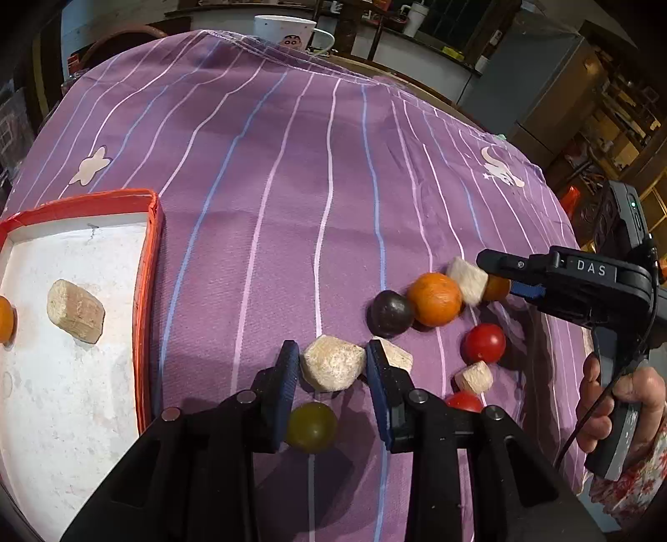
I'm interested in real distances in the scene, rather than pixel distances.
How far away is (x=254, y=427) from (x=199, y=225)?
0.443 feet

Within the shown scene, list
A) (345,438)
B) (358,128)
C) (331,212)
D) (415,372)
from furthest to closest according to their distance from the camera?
(358,128) > (331,212) > (415,372) > (345,438)

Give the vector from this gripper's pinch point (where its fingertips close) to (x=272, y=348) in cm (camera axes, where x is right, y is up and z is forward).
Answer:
(-3.3, -0.2, 0.5)

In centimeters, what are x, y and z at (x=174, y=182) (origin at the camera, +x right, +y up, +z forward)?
(-12.5, 7.8, 16.4)

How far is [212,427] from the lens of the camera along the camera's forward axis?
0.061m

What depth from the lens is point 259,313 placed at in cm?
14.2

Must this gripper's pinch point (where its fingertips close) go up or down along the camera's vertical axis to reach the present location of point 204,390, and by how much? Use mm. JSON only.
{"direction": "down", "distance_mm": 22}

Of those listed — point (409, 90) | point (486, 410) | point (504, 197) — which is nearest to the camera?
point (486, 410)

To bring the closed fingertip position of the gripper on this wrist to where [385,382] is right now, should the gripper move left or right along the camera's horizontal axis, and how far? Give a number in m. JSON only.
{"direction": "right", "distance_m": 0.020}

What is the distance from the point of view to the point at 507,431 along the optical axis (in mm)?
54

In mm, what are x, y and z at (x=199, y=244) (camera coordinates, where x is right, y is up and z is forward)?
(-85, 24, 148)

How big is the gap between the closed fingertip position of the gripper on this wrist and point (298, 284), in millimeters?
46

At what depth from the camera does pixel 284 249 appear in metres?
0.164

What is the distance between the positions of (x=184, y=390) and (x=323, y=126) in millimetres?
277

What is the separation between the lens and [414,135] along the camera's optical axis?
0.297 meters

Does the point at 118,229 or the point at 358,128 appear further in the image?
the point at 358,128

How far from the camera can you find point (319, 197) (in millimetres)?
191

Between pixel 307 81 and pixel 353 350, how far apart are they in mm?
392

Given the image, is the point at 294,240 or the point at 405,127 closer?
the point at 294,240

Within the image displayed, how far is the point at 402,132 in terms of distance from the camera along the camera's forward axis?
0.265 m

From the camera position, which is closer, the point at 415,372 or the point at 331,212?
the point at 415,372

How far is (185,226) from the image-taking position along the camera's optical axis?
0.493ft

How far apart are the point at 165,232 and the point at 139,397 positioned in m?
0.107

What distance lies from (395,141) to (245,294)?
9.50 inches

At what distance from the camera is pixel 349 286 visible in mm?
166

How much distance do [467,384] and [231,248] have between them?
0.575 ft

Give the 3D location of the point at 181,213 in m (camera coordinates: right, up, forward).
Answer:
(-0.106, 0.048, 0.154)
